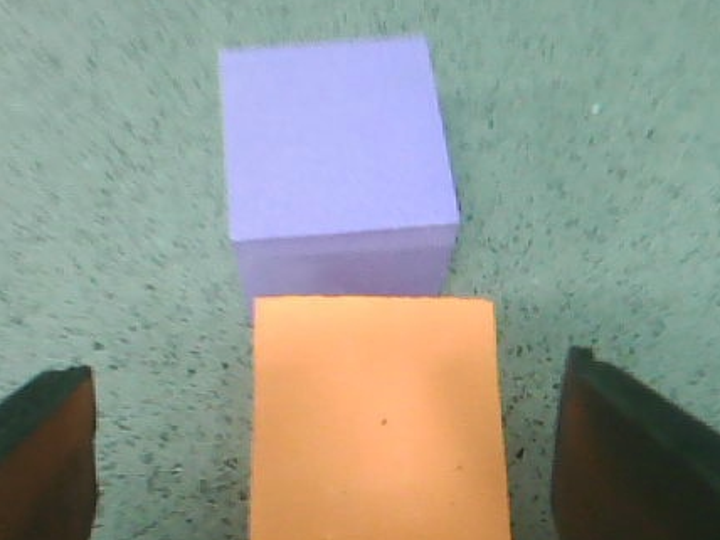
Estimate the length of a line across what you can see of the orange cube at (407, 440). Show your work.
True span ≈ 5.7 cm
Opposite edges: (254, 440), (502, 440)
Span in the image = 502 − 254 = 248 px
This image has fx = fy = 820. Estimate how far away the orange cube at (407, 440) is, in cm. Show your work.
Distance = focal length × true span ÷ span in the image = 820 × 5.7 ÷ 248 = 18.8 cm
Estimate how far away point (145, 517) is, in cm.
23.9
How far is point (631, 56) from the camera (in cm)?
31.2
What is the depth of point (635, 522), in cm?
9.2
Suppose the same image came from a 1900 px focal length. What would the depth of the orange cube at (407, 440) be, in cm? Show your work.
Distance = focal length × true span ÷ span in the image = 1900 × 5.7 ÷ 248 = 43.7 cm
